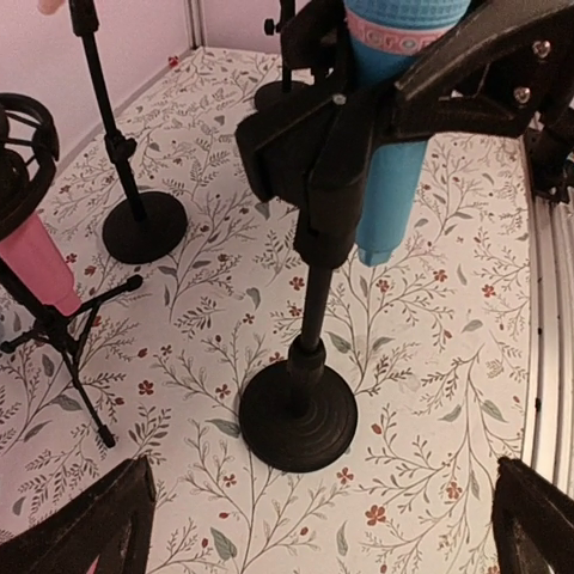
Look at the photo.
Distance from the jaw tips to the pink microphone at x=28, y=250 along the approach axis?
1) 5.8 cm
2) 11.5 cm
2
I'm aiming for the pink microphone at x=28, y=250: left or right from here?
1) left
2) right
1
How should I move, left or right, to get my gripper in line with the black round-footed stand at x=298, y=411?
1) right
2) left
2
Range to the black round-footed stand at x=298, y=411?
1) 64.4 cm
2) 35.0 cm
2
Using the camera on my hand, how far up or down is the pink microphone at x=28, y=250 from where I point?
1) 2.2 cm down
2) 2.2 cm up
2
